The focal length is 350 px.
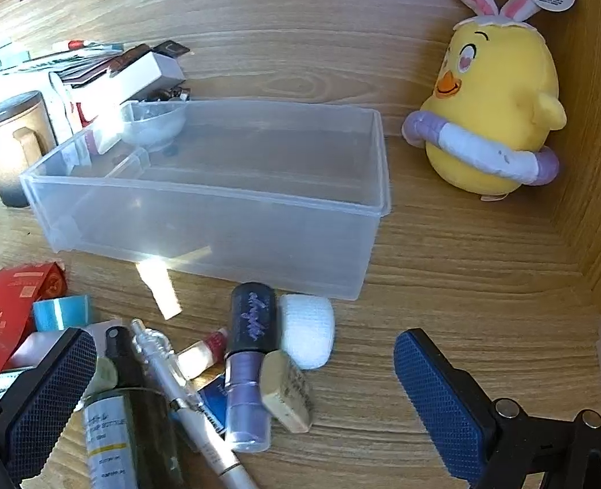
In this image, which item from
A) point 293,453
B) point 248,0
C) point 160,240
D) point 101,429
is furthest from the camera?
point 248,0

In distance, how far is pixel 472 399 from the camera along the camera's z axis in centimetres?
7.3

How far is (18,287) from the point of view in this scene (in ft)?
0.600

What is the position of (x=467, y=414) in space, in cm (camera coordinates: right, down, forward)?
(4.0, 3.8, 6.9)

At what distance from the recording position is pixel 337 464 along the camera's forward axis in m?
0.146

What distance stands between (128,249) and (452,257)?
0.244 meters

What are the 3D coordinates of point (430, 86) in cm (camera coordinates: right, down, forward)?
(16.4, -18.7, 38.2)

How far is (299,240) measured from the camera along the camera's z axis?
19.9cm

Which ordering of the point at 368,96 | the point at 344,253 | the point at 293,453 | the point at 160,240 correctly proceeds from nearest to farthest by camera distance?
the point at 293,453
the point at 344,253
the point at 160,240
the point at 368,96

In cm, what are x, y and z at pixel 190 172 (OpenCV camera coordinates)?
(-11.2, -7.4, 34.8)

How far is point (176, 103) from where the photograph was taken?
313mm

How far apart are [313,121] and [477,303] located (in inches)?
8.05

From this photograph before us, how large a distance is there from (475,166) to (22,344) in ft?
1.117

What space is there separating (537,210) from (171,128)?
39.5cm

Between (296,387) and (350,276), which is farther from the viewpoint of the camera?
(350,276)

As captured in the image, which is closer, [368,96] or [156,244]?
[156,244]

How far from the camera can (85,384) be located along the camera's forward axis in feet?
0.287

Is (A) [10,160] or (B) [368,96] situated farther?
(B) [368,96]

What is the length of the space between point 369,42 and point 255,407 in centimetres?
38.6

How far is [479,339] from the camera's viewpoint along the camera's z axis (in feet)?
0.660

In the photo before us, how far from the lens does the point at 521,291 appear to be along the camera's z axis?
0.231 meters

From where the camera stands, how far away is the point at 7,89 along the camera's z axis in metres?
0.276

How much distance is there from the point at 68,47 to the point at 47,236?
314mm
